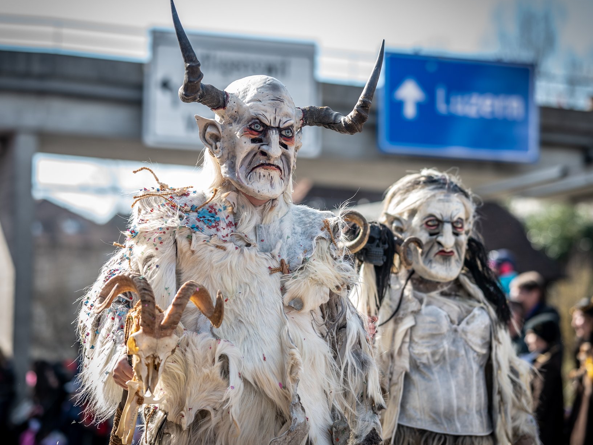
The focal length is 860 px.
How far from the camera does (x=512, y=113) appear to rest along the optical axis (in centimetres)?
1398

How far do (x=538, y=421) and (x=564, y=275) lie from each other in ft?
63.3

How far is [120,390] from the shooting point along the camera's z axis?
3490 mm

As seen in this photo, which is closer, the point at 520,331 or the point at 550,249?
the point at 520,331

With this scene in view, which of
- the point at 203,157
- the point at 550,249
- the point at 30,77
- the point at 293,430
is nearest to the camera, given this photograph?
the point at 293,430

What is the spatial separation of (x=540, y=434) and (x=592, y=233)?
2437cm

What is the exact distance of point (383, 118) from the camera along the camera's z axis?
1313 cm

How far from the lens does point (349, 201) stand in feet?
14.2

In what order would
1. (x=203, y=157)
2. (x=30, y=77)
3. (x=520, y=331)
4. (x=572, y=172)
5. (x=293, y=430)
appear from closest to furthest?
(x=293, y=430)
(x=203, y=157)
(x=520, y=331)
(x=30, y=77)
(x=572, y=172)

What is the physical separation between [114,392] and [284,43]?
949cm

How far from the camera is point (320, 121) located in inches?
159

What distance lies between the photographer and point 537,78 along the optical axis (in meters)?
14.7

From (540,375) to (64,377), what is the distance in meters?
5.06

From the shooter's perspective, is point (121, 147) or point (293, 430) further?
point (121, 147)

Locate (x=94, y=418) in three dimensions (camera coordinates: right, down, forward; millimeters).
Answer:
(-858, 833, 3629)

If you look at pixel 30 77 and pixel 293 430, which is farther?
pixel 30 77

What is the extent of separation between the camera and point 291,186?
13.2 ft

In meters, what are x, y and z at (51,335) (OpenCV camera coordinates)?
(-9.03, 4.18, 31.44)

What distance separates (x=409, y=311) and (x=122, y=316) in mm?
1928

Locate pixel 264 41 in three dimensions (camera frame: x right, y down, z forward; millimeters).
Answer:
(-466, -2601, 12344)

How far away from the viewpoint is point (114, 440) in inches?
131

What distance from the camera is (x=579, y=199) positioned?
1586 centimetres

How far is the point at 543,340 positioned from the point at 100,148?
8028mm
